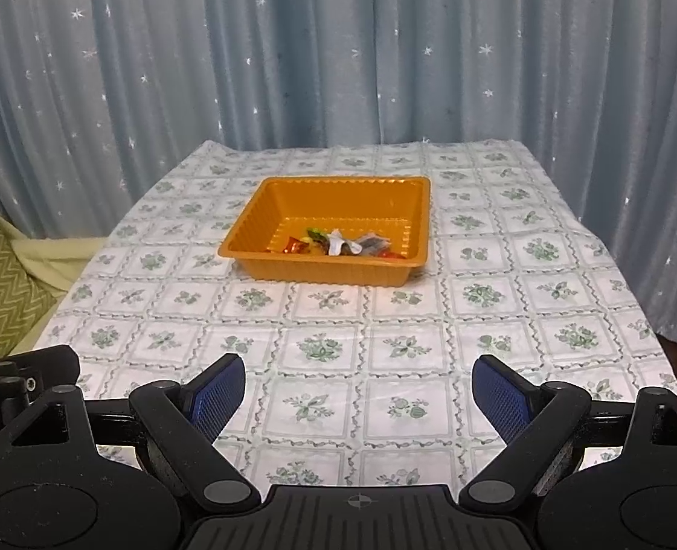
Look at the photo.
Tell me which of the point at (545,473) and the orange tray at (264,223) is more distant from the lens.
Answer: It would be the orange tray at (264,223).
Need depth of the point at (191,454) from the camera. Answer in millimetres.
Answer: Depth: 68 mm.
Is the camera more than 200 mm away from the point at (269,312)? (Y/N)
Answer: Y.
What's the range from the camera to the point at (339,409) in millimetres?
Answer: Roughly 447 mm.
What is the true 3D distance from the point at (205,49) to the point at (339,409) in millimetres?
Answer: Roughly 882 mm in a straight line.
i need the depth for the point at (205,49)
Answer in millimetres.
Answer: Roughly 936 mm from the viewpoint.
